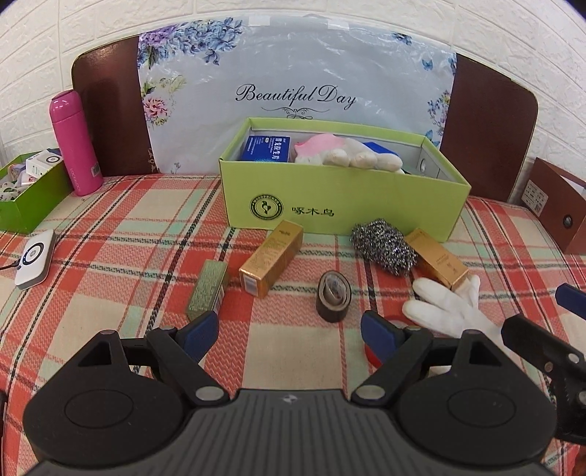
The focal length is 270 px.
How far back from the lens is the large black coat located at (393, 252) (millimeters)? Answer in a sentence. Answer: I can't tell, because I don't see any large black coat.
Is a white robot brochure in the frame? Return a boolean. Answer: False
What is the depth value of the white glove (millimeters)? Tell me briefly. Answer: It's 226 mm away.
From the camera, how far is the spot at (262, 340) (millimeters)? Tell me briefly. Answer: I'd estimate 219 mm.
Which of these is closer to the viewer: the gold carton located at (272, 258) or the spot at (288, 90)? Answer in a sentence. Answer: It looks like the gold carton located at (272, 258) is nearer.
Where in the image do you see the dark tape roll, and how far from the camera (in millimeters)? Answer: (333, 296), 233 mm
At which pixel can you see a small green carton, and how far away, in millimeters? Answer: (207, 291), 227 mm
